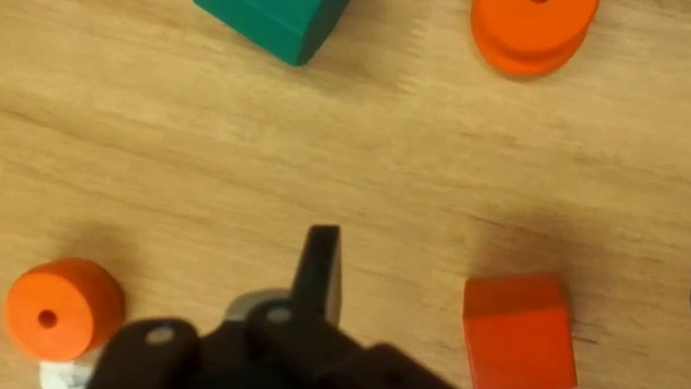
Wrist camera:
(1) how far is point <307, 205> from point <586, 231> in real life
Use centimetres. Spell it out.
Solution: Ten centimetres
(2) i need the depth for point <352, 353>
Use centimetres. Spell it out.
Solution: Ten centimetres
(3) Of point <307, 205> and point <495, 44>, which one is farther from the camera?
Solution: Point <307, 205>
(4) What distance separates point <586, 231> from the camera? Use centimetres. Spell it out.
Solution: Twenty-three centimetres
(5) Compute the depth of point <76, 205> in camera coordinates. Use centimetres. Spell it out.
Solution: Twenty-six centimetres
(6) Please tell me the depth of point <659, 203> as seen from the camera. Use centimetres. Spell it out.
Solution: Twenty-two centimetres
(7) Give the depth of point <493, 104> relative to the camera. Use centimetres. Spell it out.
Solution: Twenty-two centimetres
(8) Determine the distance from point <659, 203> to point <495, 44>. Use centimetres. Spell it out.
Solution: Eight centimetres
